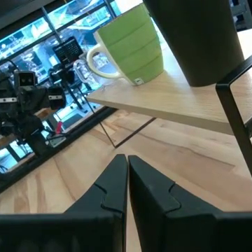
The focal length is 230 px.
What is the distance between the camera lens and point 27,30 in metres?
3.294

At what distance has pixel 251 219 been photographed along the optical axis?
37 mm

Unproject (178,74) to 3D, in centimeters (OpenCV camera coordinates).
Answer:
(7.0, -7.0, 31.6)

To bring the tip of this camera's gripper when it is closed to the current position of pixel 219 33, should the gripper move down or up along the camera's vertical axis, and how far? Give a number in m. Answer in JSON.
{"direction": "up", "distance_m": 0.102}

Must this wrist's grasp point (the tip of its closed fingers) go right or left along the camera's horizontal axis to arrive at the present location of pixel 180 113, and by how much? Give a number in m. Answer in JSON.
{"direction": "right", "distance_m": 0.048}

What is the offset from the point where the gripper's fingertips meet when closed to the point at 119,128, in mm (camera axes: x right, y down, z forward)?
(-23, -11, 549)

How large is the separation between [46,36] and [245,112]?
378.5 cm

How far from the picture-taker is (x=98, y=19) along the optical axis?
3.846 meters

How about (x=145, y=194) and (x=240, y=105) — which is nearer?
(x=145, y=194)

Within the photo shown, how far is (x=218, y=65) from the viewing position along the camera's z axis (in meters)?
0.224

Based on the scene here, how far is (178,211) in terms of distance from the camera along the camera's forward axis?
60 millimetres

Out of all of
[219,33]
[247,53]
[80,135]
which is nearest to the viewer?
[219,33]

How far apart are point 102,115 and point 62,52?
10.614 feet

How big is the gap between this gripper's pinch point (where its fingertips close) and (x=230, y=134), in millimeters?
95

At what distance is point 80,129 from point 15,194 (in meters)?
0.287

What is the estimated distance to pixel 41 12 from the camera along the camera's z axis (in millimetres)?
3331

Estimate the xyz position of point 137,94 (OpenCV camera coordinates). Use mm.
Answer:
(15, -45, 330)

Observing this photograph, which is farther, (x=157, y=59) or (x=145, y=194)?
(x=157, y=59)

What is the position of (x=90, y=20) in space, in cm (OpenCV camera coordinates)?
(-60.1, -177.8, 378.7)

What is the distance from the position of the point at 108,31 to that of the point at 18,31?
11.647 ft

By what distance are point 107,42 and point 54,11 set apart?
373.1cm

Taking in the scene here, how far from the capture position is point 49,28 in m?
3.433

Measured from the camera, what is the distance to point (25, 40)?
330.7 cm

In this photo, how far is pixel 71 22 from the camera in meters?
3.639

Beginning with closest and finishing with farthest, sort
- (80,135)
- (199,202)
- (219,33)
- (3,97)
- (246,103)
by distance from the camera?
(199,202) → (246,103) → (219,33) → (3,97) → (80,135)

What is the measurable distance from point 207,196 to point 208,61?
0.181 metres

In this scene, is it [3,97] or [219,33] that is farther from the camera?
[3,97]
